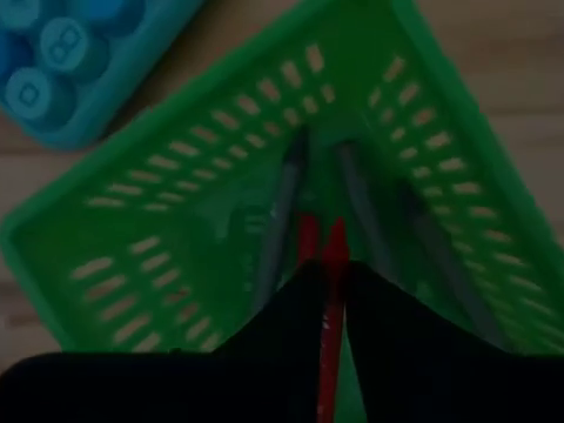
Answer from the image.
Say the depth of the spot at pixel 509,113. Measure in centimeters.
about 13 cm
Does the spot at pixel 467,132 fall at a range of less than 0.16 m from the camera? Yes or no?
yes
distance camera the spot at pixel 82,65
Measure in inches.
about 5 in
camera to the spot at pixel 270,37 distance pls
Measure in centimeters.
about 8 cm
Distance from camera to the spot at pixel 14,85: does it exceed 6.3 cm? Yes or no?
yes
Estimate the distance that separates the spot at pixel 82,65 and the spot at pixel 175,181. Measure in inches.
about 2 in
